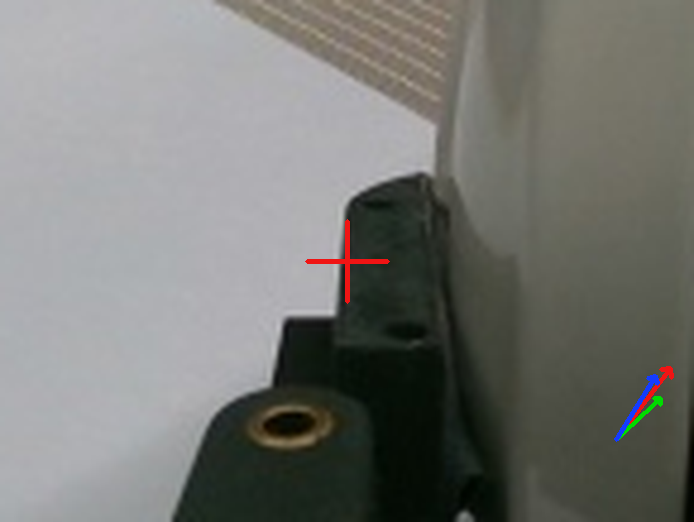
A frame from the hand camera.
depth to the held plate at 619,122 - 66 millimetres.
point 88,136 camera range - 347 millimetres.
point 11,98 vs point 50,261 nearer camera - Point 50,261.
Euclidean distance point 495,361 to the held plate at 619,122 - 21 millimetres.
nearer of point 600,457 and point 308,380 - Point 600,457.
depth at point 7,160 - 334 millimetres.
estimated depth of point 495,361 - 78 millimetres.
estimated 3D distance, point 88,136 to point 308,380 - 274 millimetres.
